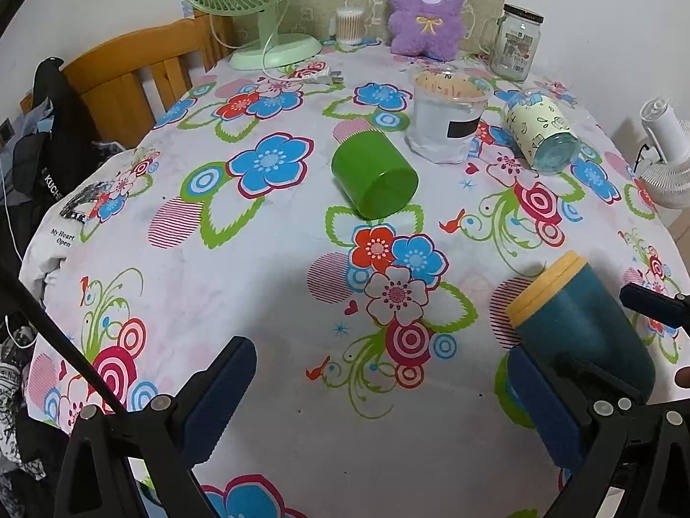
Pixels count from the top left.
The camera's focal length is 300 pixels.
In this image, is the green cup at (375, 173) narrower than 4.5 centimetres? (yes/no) no
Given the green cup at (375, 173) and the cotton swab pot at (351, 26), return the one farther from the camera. Of the green cup at (375, 173) and the cotton swab pot at (351, 26), the one sitting further away is the cotton swab pot.
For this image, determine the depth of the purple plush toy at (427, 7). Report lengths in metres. Looking through the camera, the purple plush toy at (427, 7) is about 0.383 metres away.
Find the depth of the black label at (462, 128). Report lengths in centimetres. The distance from the camera to the black label at (462, 128) is 24.1 centimetres.
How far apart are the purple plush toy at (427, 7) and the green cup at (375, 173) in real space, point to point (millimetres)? The purple plush toy at (427, 7) and the green cup at (375, 173) sit about 421 millimetres from each other.
